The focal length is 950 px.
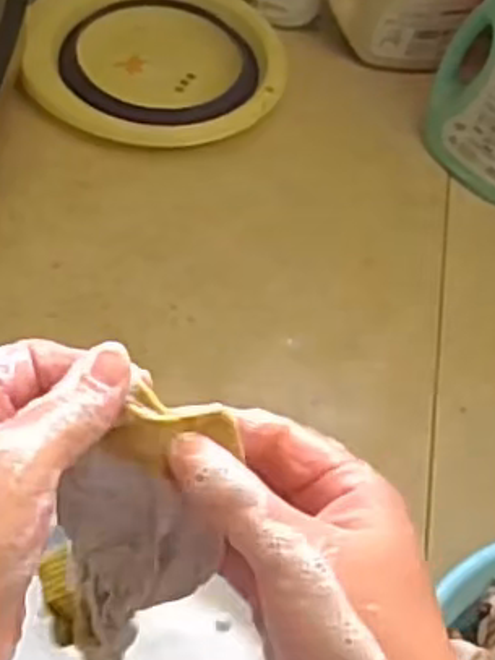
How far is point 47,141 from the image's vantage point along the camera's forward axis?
106.2 centimetres

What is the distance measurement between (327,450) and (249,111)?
33.76 inches

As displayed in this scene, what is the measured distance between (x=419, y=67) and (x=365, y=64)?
0.066 meters

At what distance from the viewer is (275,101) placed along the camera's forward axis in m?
1.119

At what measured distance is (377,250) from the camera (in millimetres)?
1030

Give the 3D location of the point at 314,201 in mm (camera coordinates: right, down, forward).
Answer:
(71, -139, 1051)

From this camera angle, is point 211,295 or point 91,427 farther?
point 211,295

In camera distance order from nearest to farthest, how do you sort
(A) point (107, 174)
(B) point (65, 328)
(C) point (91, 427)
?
1. (C) point (91, 427)
2. (B) point (65, 328)
3. (A) point (107, 174)

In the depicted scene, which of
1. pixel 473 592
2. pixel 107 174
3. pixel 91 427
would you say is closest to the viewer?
pixel 91 427

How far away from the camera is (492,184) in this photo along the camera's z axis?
3.683 ft

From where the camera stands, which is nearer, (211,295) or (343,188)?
(211,295)

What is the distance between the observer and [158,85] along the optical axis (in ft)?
3.776

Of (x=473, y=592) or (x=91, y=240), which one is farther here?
(x=91, y=240)

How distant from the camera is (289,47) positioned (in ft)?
3.880

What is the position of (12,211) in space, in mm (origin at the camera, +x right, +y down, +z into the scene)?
(-249, -126, 993)

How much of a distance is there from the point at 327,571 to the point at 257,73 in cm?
97.1

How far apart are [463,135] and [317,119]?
0.164 metres

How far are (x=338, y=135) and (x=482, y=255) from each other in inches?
8.36

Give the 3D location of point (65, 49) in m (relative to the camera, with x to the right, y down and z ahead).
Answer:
(-0.218, -0.336, 1.135)

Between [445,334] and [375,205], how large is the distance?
0.171 m

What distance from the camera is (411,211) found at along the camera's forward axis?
42.62 inches

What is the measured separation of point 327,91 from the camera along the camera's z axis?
1.145 meters

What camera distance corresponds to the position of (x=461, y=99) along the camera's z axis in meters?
1.085
